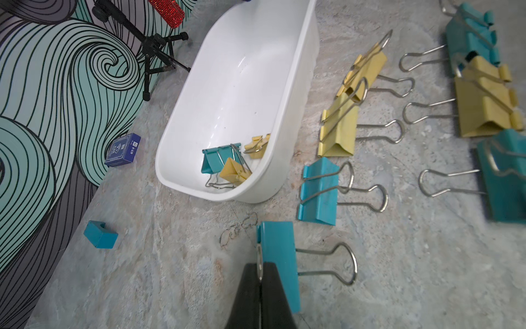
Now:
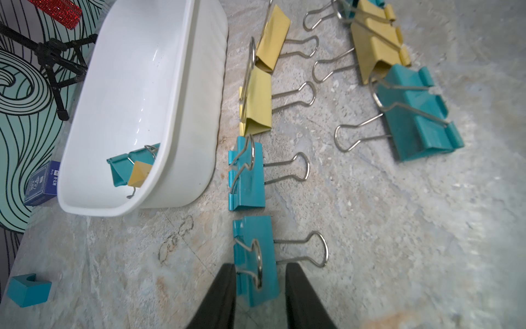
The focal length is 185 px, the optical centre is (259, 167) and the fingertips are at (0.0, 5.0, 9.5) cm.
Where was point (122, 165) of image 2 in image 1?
[213, 156]
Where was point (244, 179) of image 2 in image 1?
[324, 197]
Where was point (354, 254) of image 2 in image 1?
[424, 294]
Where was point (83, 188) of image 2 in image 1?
[174, 167]
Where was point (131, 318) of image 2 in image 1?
[187, 285]
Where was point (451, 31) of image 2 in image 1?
out of view
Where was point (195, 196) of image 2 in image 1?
[266, 198]
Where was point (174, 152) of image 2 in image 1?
[270, 160]
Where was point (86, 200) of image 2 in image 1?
[175, 177]
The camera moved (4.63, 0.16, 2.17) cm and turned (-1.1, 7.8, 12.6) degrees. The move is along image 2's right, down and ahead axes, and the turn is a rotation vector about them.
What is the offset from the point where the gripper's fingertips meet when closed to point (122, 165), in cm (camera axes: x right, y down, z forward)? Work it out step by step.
In image 1: (213, 156)
Lens distortion: small
Without the rotation = (213, 156) rotated by (1.1, -7.8, -12.6) degrees = (184, 166)
Shift in x = 184 - 122 = 62 px
Pixels from centre = 184 - 259 = -75 px
Depth = (focal length × move right - pixels from centre × move ahead) / shift = (185 × 4.63 - (-75) × 2.17) / 62 = (856.55 - (-162.75)) / 62 = 1019.3 / 62 = 16.4 cm
Right of the camera = (x - centre x) × depth / focal length = (122 - 259) × 16.4 / 185 = -12.1 cm
Down from the camera = (y - centre y) × depth / focal length = (165 - 167) × 16.4 / 185 = -0.2 cm
Offset = (right, down, depth) - fingertips = (-12.1, -0.2, 16.4) - (0.0, 5.0, 9.5) = (-12.1, -5.2, 6.9) cm
Would the fingertips close on that exact spot? no
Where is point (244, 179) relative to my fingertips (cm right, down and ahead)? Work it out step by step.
In image 1: (324, 197)
Lens distortion: small
Without the rotation = (324, 197) rotated by (1.1, -7.8, -12.6) degrees = (301, 181)
Shift in x = 301 - 244 = 57 px
Pixels from centre = 301 - 259 = 42 px
Depth = (focal length × move right - pixels from centre × move ahead) / shift = (185 × 4.63 - 42 × 2.17) / 57 = (856.55 - 91.14) / 57 = 765.41 / 57 = 13.4 cm
Right of the camera = (x - centre x) × depth / focal length = (244 - 259) × 13.4 / 185 = -1.1 cm
Down from the camera = (y - centre y) × depth / focal length = (179 - 167) × 13.4 / 185 = 0.9 cm
Offset = (right, down, depth) - fingertips = (-1.1, 0.9, 13.4) - (0.0, 5.0, 9.5) = (-1.1, -4.1, 3.9) cm
Would the fingertips close on that exact spot? no
